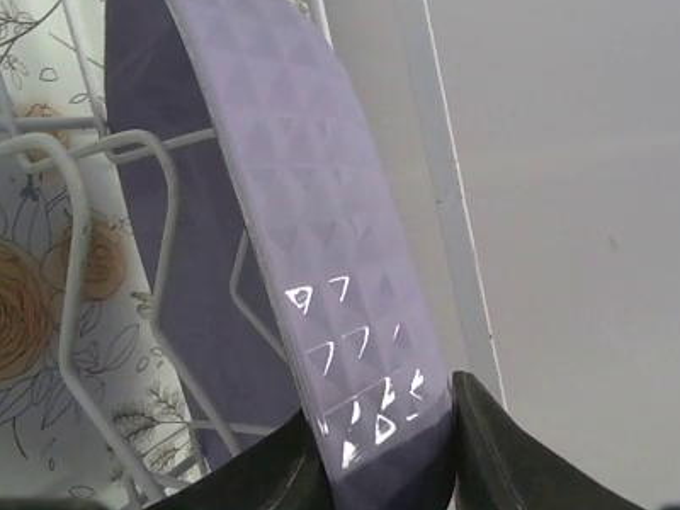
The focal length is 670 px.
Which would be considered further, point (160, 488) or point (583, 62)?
point (583, 62)

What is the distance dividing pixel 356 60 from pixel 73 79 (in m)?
0.241

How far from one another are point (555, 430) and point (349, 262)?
0.365 metres

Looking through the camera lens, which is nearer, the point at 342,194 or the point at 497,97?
the point at 342,194

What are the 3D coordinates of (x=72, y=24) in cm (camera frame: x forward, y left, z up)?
(22.7, 8.5, 7.3)

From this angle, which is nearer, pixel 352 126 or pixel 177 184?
pixel 352 126

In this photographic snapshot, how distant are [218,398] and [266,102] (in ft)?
0.412

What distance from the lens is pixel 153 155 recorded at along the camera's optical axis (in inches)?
8.15

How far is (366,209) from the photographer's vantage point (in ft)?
0.384

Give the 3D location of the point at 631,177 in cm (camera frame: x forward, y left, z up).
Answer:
(38.5, -17.3, 4.6)

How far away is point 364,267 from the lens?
0.370 feet

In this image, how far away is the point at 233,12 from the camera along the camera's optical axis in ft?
0.366

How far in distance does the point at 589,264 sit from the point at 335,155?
326 millimetres

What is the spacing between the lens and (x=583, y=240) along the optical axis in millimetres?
401

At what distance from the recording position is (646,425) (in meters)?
0.403

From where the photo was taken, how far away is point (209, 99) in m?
0.101

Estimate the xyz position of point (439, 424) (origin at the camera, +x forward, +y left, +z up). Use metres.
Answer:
(0.117, -0.018, -0.030)

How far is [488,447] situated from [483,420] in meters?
0.013

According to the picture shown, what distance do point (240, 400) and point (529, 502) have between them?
140 mm

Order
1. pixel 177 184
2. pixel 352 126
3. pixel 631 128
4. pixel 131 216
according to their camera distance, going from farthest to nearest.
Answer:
pixel 631 128 > pixel 131 216 > pixel 177 184 > pixel 352 126

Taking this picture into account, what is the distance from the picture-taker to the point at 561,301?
41.2 centimetres

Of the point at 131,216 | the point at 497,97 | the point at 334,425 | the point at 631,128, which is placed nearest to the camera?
the point at 334,425

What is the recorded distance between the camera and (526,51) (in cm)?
39.8
